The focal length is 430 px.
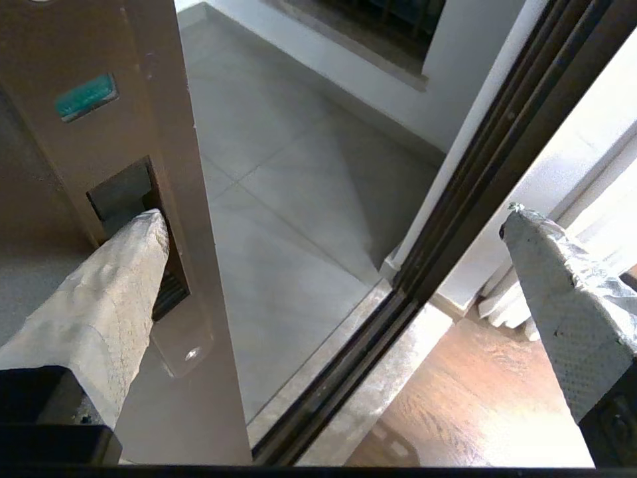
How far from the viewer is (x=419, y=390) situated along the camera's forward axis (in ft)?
3.94

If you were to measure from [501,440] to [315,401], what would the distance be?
1.678ft

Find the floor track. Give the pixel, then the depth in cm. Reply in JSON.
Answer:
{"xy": [357, 345], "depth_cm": 126.4}

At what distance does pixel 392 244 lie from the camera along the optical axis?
1.46 metres

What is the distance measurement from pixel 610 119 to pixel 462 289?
24.89 inches

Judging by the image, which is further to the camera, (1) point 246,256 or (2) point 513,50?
(1) point 246,256

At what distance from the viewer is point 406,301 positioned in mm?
1377

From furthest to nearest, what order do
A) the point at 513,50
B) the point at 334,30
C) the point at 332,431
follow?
the point at 334,30 → the point at 332,431 → the point at 513,50

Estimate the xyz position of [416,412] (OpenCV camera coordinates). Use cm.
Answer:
(26.3, 47.0, 117.0)

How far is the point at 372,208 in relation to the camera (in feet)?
4.98

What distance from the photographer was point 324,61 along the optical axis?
5.470 ft

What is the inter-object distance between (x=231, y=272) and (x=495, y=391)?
838 mm

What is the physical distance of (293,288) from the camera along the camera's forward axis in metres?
1.32

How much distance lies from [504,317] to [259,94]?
1174 mm

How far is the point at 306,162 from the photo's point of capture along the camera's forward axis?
5.106 feet

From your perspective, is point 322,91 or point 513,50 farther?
point 322,91

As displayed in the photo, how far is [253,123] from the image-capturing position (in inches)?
63.08

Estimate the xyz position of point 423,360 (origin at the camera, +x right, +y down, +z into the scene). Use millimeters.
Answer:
(299, 349, 1250)
